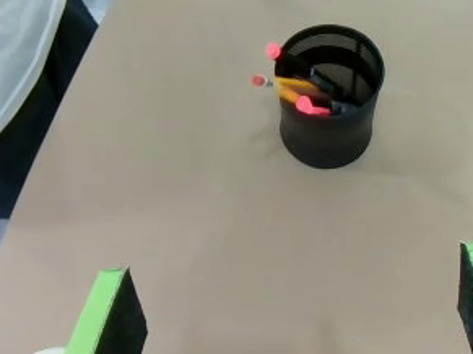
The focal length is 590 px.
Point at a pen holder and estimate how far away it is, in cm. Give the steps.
Pixel: (347, 65)
Endpoints: (329, 25), (329, 168)
Size in the image = 168 - 25 = 143 px
Physical size: about 12.1 cm
Distance = focal length * physical size / size in the image = 590 * 12.1 / 143 = 49.9 cm
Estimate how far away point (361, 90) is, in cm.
49.7
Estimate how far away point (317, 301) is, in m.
0.455
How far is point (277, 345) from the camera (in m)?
0.439
